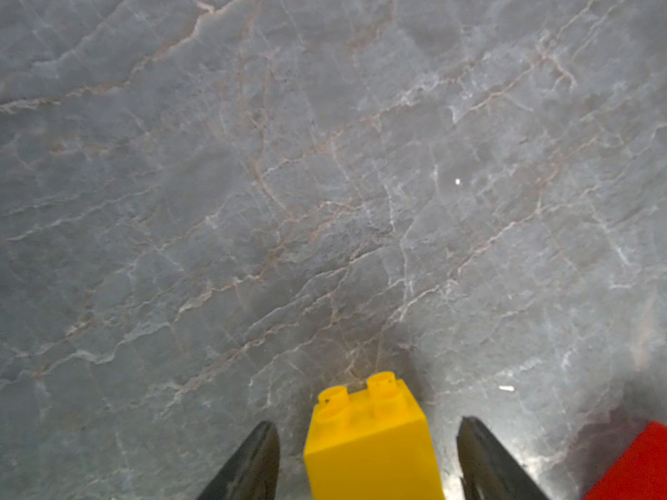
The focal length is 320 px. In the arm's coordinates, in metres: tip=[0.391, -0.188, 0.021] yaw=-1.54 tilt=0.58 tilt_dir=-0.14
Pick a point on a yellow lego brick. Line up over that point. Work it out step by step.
Yellow lego brick: at (371, 459)
Going straight down, the gripper lands at: (366, 444)
Offset right in the picture ≈ -0.001 m
Offset up in the picture ≈ 0.003 m
Picture right, in the arm's axes = (cos(yaw), sin(yaw)) = (cos(-1.54), sin(-1.54)) = (0.031, -1.000)
Picture up, in the arm's axes = (-sin(yaw), cos(yaw)) = (1.000, 0.031)
Move = offset right · picture right + offset up · picture up = -0.001 · (0.031, -1.000) + 0.003 · (1.000, 0.031) = (0.003, 0.001) m
Goal = tip + move = (0.391, -0.188) + (0.003, 0.001) = (0.394, -0.187) m
Length of the move = √(0.003² + 0.001²) = 0.003 m
Lined up to begin with (within 0.02 m)? 0.003 < 0.02, so yes
